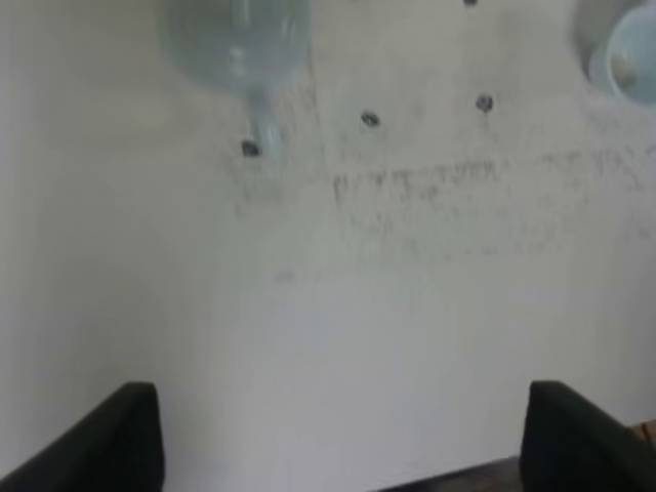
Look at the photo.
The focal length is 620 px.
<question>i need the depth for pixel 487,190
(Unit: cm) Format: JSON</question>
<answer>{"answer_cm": 39}</answer>
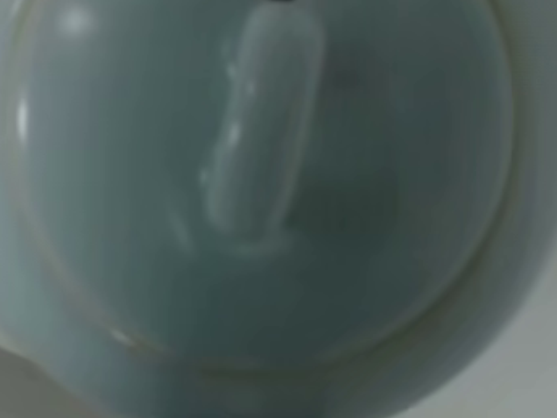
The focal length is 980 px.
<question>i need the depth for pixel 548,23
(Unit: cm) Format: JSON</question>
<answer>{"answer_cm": 23}</answer>
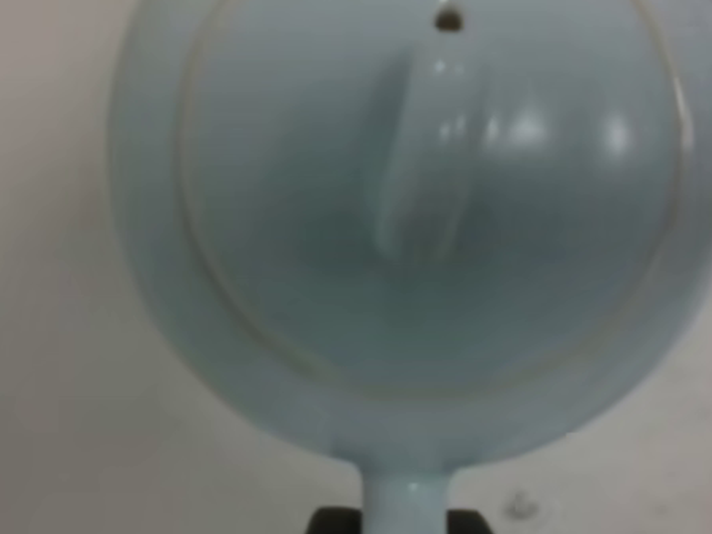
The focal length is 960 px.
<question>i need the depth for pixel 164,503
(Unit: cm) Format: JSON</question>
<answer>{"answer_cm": 35}</answer>
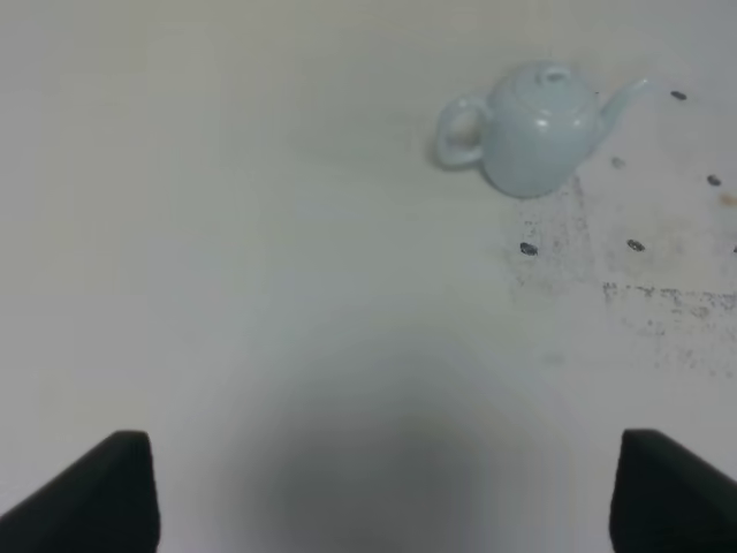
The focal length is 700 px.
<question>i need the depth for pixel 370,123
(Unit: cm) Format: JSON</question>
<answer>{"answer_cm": 48}</answer>
